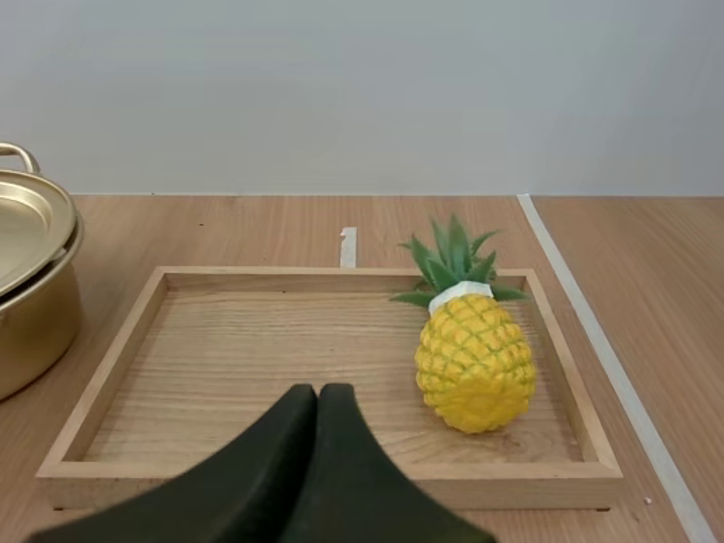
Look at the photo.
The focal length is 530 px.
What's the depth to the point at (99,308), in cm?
About 36.7 cm
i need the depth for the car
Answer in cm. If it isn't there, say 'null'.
null
